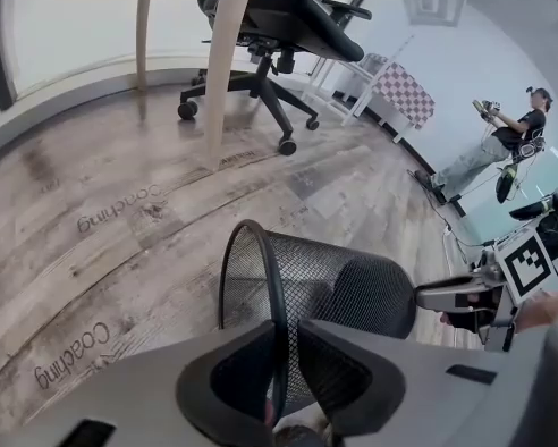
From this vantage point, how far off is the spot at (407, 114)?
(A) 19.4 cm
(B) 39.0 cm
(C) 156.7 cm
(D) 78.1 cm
(C) 156.7 cm
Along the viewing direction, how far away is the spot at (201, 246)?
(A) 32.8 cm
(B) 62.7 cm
(A) 32.8 cm
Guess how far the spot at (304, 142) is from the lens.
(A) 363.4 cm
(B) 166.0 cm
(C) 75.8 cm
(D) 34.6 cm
(C) 75.8 cm
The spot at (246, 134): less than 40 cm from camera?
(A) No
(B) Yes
(A) No
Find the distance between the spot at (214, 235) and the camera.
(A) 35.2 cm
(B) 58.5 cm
(A) 35.2 cm
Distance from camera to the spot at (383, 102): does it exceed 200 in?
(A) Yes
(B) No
(B) No
